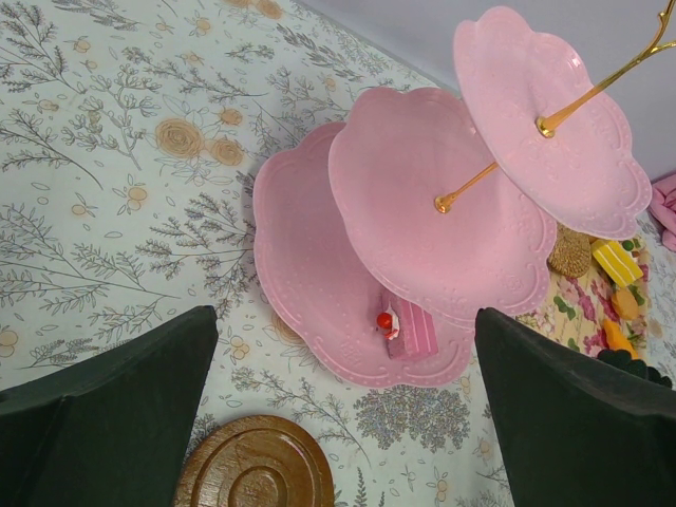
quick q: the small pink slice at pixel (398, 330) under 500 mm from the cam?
Yes

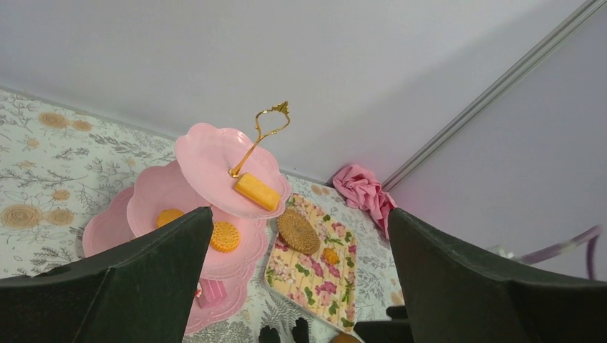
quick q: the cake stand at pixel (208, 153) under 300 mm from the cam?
No

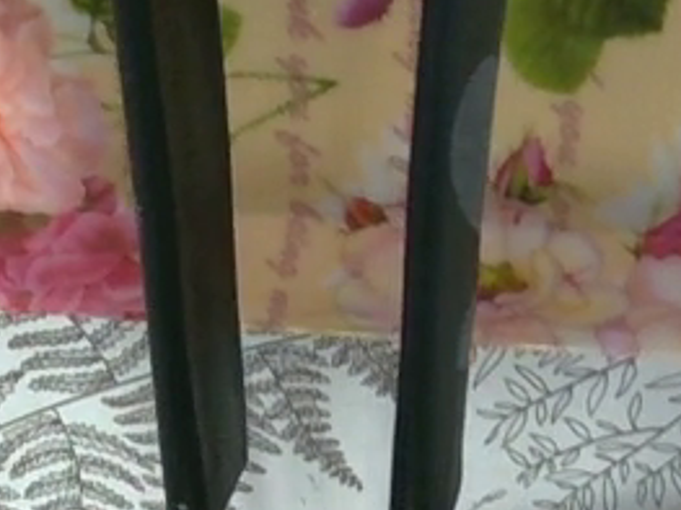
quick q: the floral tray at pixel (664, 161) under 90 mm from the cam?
No

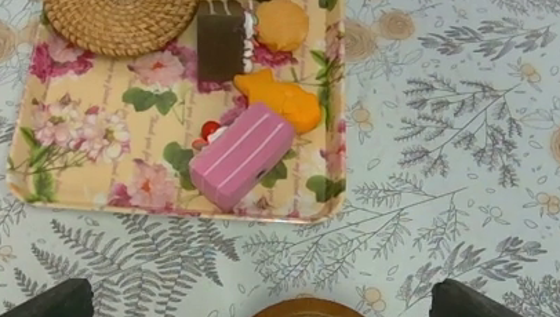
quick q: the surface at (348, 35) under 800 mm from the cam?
Yes

